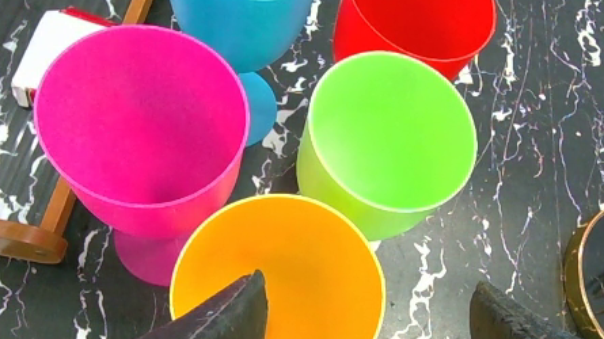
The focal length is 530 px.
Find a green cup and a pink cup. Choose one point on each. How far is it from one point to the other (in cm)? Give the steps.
Green cup: at (388, 147), depth ~ 30.4 cm
Pink cup: at (141, 111), depth ~ 26.7 cm
Gap in the image plane ~ 12.6 cm
Depth gap = 30.4 - 26.7 = 3.7 cm
Total distance = sqrt(gap in the image plane**2 + depth gap**2) = sqrt(12.6**2 + 3.7**2) = 13.1 cm
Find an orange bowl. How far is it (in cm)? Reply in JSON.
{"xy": [319, 267], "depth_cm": 25.6}
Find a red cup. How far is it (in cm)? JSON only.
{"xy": [418, 0], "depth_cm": 32.6}
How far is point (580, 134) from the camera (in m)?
0.501
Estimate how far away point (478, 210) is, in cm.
44.0
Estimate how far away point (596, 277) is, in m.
0.428
